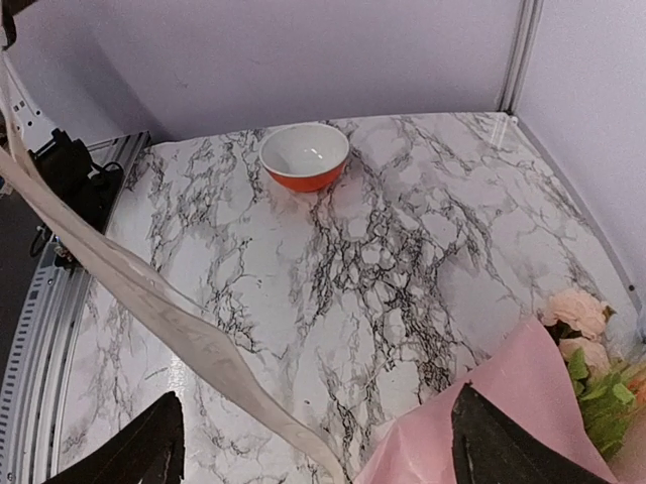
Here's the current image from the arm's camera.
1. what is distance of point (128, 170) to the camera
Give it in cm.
The depth is 53.9 cm.
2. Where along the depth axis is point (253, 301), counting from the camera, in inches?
I'd say 14.5 in.
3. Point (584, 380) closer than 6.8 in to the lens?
Nope.
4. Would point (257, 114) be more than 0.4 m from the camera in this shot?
Yep.
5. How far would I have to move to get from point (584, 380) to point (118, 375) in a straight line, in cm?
Best guess: 46.1 cm.
